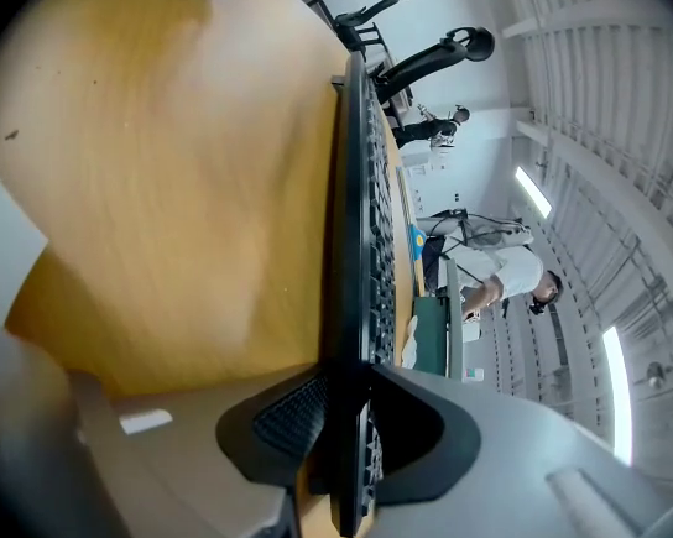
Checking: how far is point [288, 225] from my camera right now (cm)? About 9.4 cm.
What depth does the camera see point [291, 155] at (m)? About 0.100 m.
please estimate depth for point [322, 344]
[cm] About 11.5 cm.
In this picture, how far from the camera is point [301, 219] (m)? About 0.103 m.
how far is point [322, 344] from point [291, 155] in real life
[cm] About 11.7 cm.
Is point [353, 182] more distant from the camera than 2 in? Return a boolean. True
